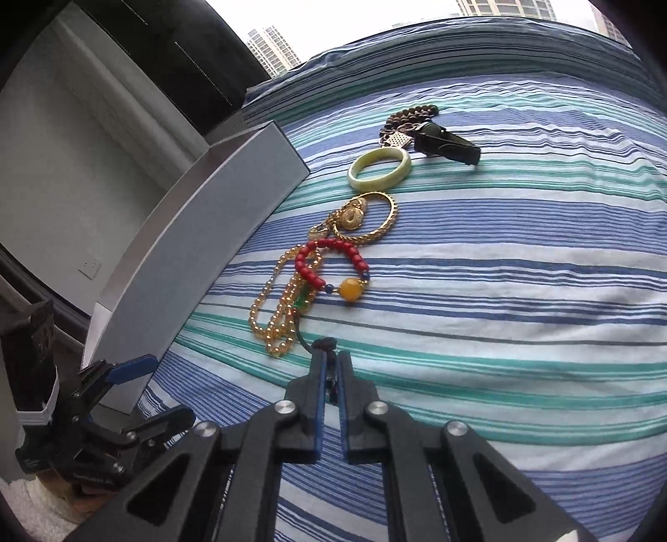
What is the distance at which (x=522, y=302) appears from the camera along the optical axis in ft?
0.441

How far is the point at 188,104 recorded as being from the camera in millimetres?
718

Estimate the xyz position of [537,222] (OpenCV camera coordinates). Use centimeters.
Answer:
(16.2, -5.0, 15.1)

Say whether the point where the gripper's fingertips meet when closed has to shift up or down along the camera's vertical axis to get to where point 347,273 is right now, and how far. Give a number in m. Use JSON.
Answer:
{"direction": "up", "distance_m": 0.047}

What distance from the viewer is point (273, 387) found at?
187 mm

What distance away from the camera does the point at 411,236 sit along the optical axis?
8.29 inches

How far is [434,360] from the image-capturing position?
0.149 meters

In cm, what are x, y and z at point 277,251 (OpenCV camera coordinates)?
(-6.0, -3.9, 28.1)

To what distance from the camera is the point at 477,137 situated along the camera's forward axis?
231 millimetres

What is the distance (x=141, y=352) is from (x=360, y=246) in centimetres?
31.0

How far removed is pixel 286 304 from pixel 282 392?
7.9 centimetres

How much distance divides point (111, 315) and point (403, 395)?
0.330m

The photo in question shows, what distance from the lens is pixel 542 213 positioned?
15.1 cm

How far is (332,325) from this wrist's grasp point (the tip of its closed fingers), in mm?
69

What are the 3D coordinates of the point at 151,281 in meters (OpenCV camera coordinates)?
(-0.228, -0.005, 0.269)

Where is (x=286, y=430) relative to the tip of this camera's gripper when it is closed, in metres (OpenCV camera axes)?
(-0.015, 0.007, -0.061)

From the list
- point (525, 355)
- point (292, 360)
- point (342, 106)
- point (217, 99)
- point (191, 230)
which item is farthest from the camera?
point (217, 99)

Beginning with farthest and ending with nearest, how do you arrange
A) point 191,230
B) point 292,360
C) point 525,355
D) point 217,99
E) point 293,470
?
point 217,99, point 191,230, point 292,360, point 293,470, point 525,355

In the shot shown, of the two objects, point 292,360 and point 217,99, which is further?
point 217,99

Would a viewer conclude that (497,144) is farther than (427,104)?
No

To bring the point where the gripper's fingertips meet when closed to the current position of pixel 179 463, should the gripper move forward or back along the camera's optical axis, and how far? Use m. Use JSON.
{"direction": "back", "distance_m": 0.081}

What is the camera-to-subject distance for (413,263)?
0.639 feet

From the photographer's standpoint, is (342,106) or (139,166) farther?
(139,166)

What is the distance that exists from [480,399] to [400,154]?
0.874 feet

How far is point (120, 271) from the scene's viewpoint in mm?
443

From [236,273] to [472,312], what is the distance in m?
0.250

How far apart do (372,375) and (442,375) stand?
4.6 centimetres
